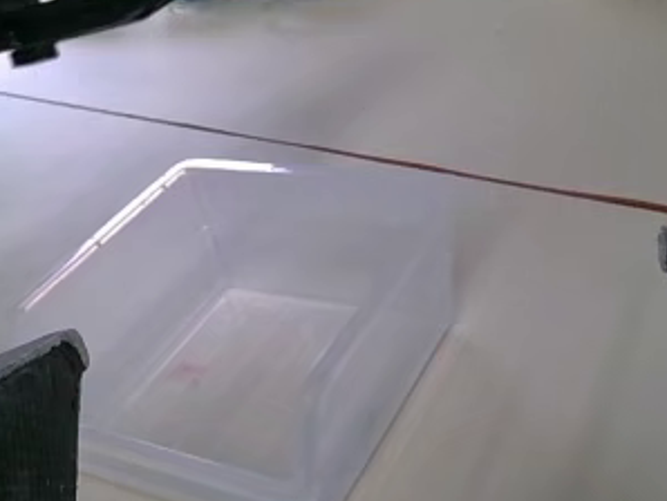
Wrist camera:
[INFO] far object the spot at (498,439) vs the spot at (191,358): spot at (191,358)
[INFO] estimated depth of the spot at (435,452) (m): 0.21
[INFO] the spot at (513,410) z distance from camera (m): 0.22
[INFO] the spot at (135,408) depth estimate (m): 0.24
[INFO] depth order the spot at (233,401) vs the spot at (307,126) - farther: spot at (307,126)
